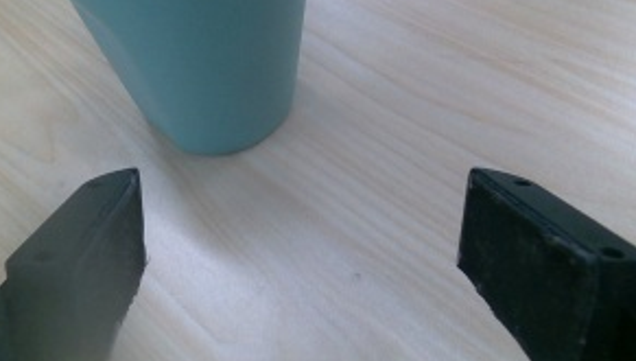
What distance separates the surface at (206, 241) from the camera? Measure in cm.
18.2 cm
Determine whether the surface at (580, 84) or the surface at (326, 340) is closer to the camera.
the surface at (326, 340)
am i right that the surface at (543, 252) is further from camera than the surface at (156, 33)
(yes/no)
no
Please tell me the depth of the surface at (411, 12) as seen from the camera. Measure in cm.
25.2 cm
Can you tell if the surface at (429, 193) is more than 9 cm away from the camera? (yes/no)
yes
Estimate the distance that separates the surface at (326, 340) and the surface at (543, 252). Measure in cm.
10.2 cm
